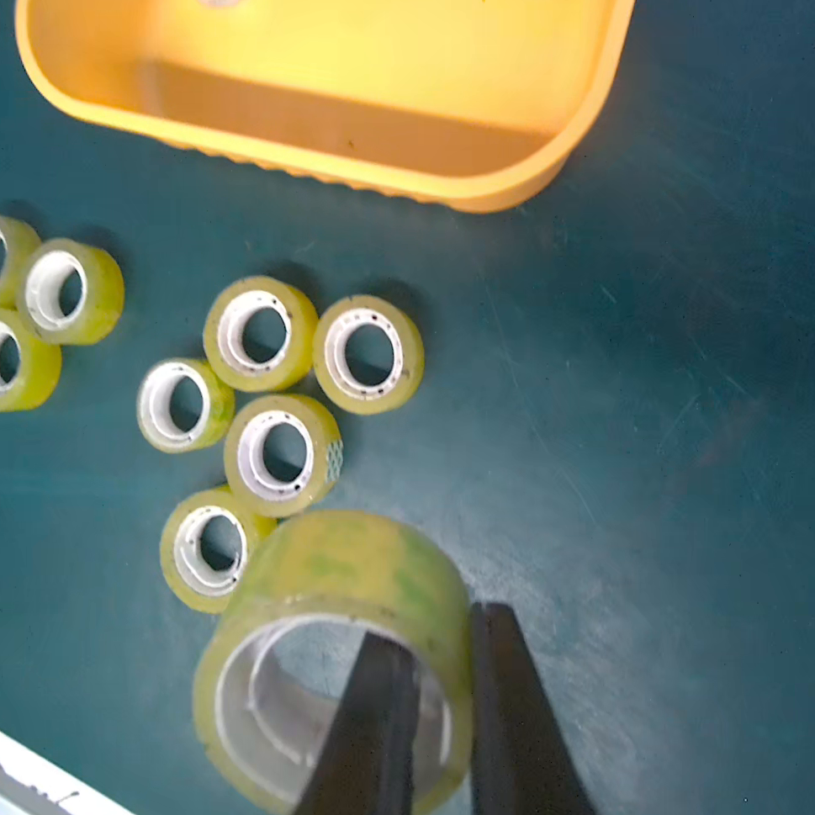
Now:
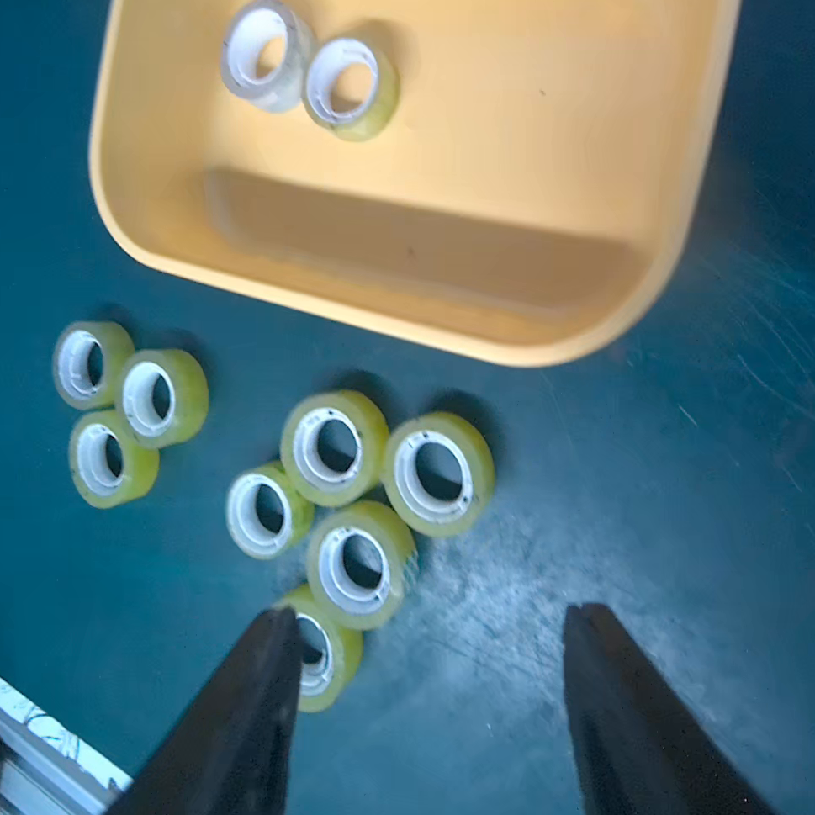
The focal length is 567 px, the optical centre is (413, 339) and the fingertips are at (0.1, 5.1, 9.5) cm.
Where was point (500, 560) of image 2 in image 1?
[428, 447]
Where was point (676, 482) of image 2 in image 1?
[595, 357]
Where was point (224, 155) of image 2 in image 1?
[160, 46]
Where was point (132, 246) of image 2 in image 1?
[56, 94]
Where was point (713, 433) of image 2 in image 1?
[630, 309]
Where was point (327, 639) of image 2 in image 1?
[242, 533]
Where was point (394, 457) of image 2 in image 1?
[324, 338]
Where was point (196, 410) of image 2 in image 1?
[109, 310]
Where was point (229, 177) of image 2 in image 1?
[164, 68]
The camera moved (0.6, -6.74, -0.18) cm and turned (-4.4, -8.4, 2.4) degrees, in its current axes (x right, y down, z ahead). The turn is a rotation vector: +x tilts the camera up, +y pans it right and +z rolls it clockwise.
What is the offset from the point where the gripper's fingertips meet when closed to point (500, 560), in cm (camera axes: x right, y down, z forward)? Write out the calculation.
In image 1: (428, 447)
Lens distortion: small
With the camera's turn undone = (428, 447) rotated by (4.4, 8.4, -2.4) degrees = (515, 401)
Parallax in y = 401 − 560 = -159 px
Pixels from centre = 401 − 339 = 62 px
Depth = (focal length × move down − pixels from centre × move ahead) ÷ parallax = (567 × (-6.74) − 62 × (-0.18)) ÷ (-159) = (-3821.58 − (-11.16)) ÷ (-159) = -3810.42 ÷ (-159) = 24.0 cm
Right of the camera ≈ 3.7 cm
Down from the camera ≈ 8.8 cm
Offset = (right, down, depth) − fingertips = (3.7, 8.8, 24.0) − (0.1, 5.1, 9.5) = (3.6, 3.7, 14.5) cm
Between the fingers? no
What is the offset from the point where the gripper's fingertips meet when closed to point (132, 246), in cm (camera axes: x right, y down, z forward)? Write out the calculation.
In image 1: (56, 94)
Lens distortion: small
With the camera's turn undone = (56, 94) rotated by (4.4, 8.4, -2.4) degrees = (143, 75)
Parallax in y = 75 − 246 = -171 px
Pixels from centre = 75 − 339 = -264 px
Depth = (focal length × move down − pixels from centre × move ahead) ÷ parallax = (567 × (-6.74) − (-264) × (-0.18)) ÷ (-171) = (-3821.58 − 47.52) ÷ (-171) = -3869.1 ÷ (-171) = 22.6 cm
Right of the camera ≈ -11.2 cm
Down from the camera ≈ -3.4 cm
Offset = (right, down, depth) − fingertips = (-11.2, -3.4, 22.6) − (0.1, 5.1, 9.5) = (-11.3, -8.5, 13.1) cm
Between the fingers? no
